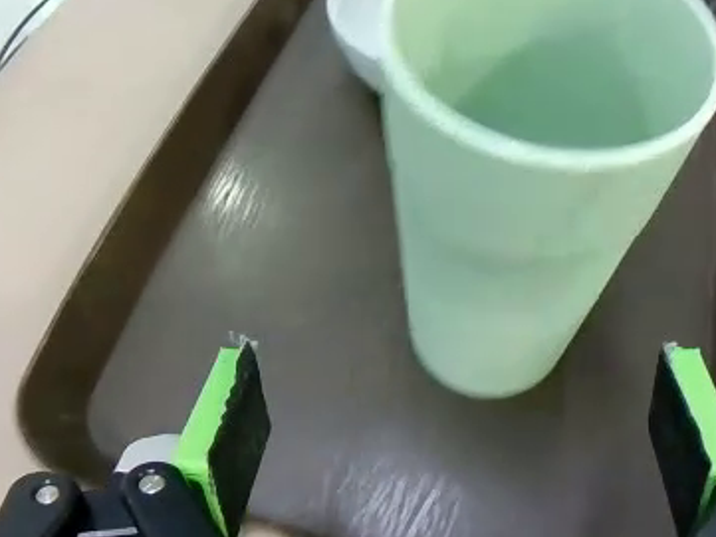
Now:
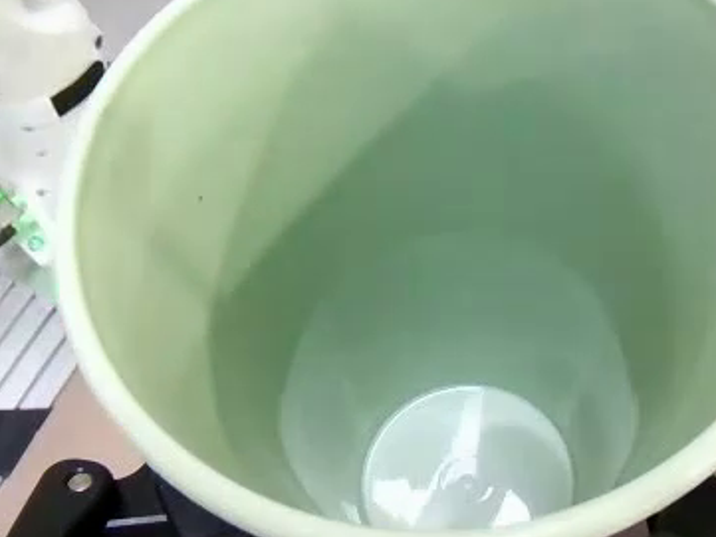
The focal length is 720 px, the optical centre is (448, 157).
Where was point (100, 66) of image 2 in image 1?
out of view
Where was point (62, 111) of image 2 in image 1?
out of view
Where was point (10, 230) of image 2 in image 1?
out of view
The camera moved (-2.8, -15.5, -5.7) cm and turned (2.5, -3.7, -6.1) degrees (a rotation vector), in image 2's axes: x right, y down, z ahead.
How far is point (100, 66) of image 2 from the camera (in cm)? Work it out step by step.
In image 1: out of view, so can't triangulate
Estimated depth ≈ 54.4 cm
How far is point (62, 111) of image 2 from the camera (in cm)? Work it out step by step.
In image 1: out of view, so can't triangulate
Estimated depth ≈ 52.4 cm
